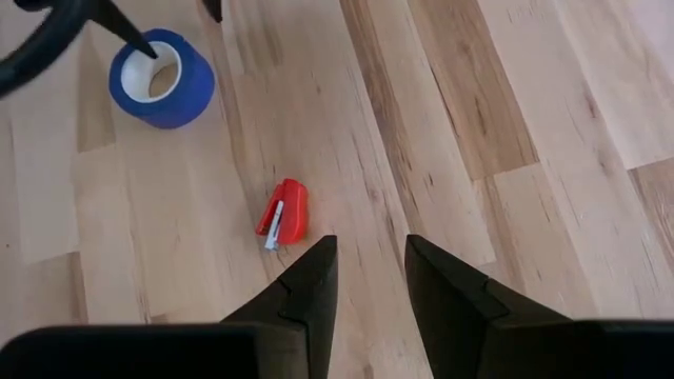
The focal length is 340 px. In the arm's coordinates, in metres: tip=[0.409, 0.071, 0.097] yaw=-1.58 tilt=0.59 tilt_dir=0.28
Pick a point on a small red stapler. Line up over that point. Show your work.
Small red stapler: pixel (284, 221)
Spot straight below the gripper: (391, 253)
Offset right in the picture ≈ -0.061 m
Offset up in the picture ≈ 0.018 m
Picture right, in the arm's axes = (cos(yaw), sin(yaw)) = (cos(-1.58), sin(-1.58)) = (-0.009, -1.000)
Picture up, in the arm's axes = (-sin(yaw), cos(yaw)) = (1.000, -0.009)
Move = offset right × picture right + offset up × picture up = -0.061 × (-0.009, -1.000) + 0.018 × (1.000, -0.009) = (0.019, 0.061) m
Target = tip + move = (0.409, 0.071) + (0.019, 0.061) = (0.428, 0.132) m
Distance to move = √(0.019² + 0.061²) = 0.064 m
Lined up already (within 0.02 m)? 0.064 ≥ 0.02, so no
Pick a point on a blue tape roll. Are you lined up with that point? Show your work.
Blue tape roll: pixel (166, 111)
Spot straight below the gripper: (391, 253)
Offset right in the picture ≈ -0.142 m
Offset up in the picture ≈ 0.091 m
Picture right, in the arm's axes = (cos(yaw), sin(yaw)) = (cos(-1.58), sin(-1.58)) = (-0.009, -1.000)
Picture up, in the arm's axes = (-sin(yaw), cos(yaw)) = (1.000, -0.009)
Move = offset right × picture right + offset up × picture up = -0.142 × (-0.009, -1.000) + 0.091 × (1.000, -0.009) = (0.092, 0.141) m
Target = tip + move = (0.409, 0.071) + (0.092, 0.141) = (0.501, 0.212) m
Distance to move = √(0.092² + 0.141²) = 0.168 m
Lined up (within 0.02 m)? 0.168 ≥ 0.02, so no
